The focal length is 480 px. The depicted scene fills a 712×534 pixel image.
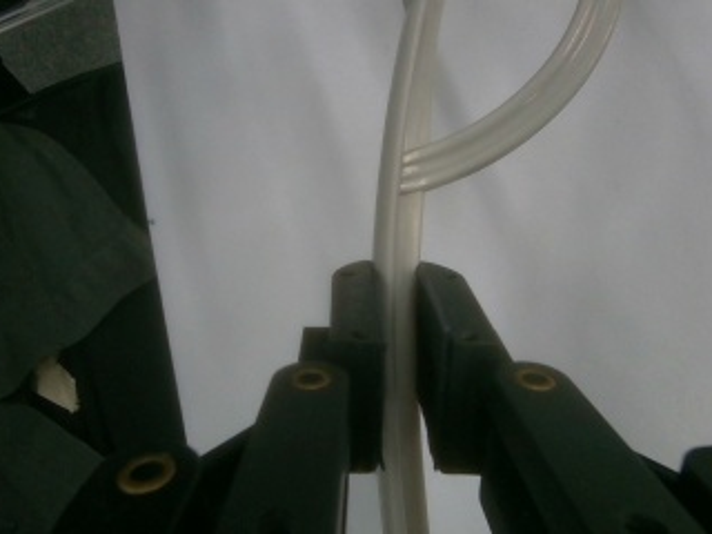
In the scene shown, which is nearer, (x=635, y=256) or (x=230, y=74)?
(x=635, y=256)

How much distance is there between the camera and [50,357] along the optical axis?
301 mm

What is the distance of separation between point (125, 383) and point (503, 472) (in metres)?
0.287

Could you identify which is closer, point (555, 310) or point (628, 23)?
point (555, 310)

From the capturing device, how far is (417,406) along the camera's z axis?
8.7 centimetres

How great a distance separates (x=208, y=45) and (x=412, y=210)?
0.208 m

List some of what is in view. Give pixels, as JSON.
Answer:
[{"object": "hanger", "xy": [394, 223]}]

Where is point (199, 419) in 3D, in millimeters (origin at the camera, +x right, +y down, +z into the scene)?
(-63, 62, 193)

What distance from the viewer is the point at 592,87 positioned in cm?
20.7

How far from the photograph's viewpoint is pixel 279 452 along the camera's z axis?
0.181ft

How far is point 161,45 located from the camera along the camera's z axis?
24.9 centimetres

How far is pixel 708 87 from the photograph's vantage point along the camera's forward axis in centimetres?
19.9

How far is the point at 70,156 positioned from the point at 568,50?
351mm

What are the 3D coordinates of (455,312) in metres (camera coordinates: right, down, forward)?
(0.016, 0.007, 0.078)

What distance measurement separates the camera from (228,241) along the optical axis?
0.699ft

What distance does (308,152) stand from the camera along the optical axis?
21.9 centimetres

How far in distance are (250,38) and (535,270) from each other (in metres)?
0.177

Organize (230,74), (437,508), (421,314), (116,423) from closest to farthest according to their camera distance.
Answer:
1. (421,314)
2. (437,508)
3. (230,74)
4. (116,423)
